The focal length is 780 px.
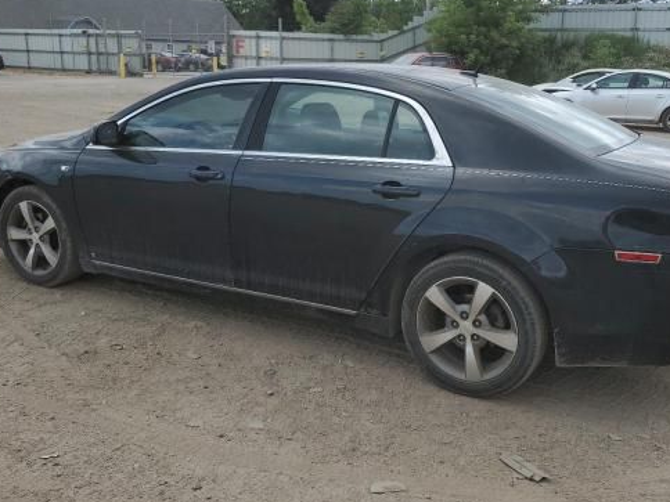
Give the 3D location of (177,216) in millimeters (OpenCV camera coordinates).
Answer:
(-905, -201, 4530)

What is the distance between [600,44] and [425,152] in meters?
30.8

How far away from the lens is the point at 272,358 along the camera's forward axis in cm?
426

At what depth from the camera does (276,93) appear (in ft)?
14.3

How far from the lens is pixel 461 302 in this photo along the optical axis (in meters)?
3.77

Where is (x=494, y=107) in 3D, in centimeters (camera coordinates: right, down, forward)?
(81, -73, 385)

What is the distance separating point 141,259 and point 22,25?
203ft

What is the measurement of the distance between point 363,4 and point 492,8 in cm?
1201

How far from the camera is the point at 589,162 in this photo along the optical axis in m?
3.51

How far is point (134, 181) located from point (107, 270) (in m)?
0.65

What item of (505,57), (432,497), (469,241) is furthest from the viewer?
(505,57)

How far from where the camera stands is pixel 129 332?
15.1ft

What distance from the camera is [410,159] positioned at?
3853 mm

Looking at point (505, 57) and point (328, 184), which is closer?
point (328, 184)

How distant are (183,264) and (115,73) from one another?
42.0 m

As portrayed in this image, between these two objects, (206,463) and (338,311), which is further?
(338,311)

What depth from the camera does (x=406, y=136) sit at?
391 centimetres

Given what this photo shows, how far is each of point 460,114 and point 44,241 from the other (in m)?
2.98

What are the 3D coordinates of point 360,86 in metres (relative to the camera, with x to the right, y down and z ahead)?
(0.14, -0.88, 4.11)

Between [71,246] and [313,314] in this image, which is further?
[71,246]

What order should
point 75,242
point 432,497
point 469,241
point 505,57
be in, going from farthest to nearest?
point 505,57 > point 75,242 > point 469,241 > point 432,497

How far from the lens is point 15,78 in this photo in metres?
37.1

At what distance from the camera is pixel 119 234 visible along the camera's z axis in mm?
4818
